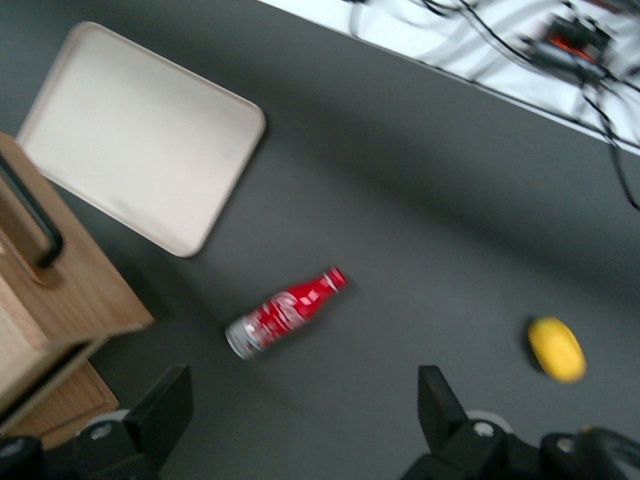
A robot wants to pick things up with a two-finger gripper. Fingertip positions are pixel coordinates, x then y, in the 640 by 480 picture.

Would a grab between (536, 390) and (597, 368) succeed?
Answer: No

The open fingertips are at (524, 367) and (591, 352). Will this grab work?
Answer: Yes

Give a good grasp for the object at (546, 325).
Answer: [[528, 356], [579, 338]]

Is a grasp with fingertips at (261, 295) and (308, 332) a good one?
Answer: Yes

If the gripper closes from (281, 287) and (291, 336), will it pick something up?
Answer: Yes

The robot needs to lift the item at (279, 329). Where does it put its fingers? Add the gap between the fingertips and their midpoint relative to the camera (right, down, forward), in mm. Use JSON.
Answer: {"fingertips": [[273, 289], [299, 333]], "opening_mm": 75, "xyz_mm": [-57, 105, 573]}

